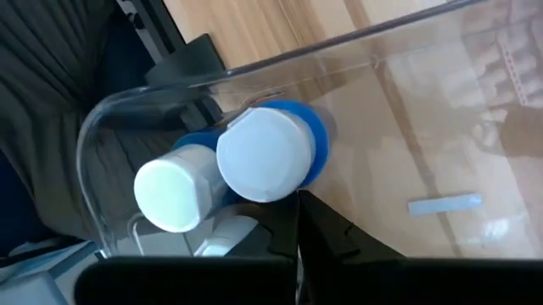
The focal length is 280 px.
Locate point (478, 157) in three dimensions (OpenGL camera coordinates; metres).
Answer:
(0.118, -0.002, -0.155)

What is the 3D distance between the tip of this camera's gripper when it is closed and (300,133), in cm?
3.5

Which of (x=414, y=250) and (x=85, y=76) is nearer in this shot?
(x=414, y=250)

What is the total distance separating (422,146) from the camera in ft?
0.53

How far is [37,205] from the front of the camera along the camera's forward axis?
20.11 inches

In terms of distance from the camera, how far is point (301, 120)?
0.09 metres

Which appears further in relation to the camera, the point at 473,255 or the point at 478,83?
the point at 473,255

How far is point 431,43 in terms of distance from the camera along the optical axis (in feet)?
0.48

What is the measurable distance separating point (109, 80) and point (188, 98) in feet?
1.50

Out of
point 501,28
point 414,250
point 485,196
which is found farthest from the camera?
point 414,250

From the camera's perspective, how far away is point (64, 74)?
50.5 centimetres

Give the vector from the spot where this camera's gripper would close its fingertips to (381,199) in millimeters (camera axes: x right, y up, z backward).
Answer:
(60, -11, -68)

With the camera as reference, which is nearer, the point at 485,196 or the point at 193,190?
the point at 193,190

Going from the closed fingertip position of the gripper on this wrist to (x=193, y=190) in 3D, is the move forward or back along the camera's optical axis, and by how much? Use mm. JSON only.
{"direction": "back", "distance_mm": 21}

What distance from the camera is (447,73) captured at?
5.78 inches

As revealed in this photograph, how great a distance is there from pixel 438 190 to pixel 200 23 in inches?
7.08

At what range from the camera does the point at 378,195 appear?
17.6 cm

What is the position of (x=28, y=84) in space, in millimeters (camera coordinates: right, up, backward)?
(-433, 123, -488)

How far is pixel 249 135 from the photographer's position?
0.08 metres

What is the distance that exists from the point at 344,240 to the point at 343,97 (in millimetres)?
115

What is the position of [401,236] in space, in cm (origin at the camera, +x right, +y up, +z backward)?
(8.6, -5.5, -18.0)

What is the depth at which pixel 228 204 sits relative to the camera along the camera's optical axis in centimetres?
10.7

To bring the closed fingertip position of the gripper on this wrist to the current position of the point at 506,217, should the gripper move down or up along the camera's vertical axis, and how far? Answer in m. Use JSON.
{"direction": "down", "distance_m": 0.019}

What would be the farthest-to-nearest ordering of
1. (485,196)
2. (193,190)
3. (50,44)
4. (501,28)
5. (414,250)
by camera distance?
(50,44) → (414,250) → (485,196) → (501,28) → (193,190)

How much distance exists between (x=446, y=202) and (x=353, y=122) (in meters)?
0.07

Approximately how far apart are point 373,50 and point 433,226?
115mm

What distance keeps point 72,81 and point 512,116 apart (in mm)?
634
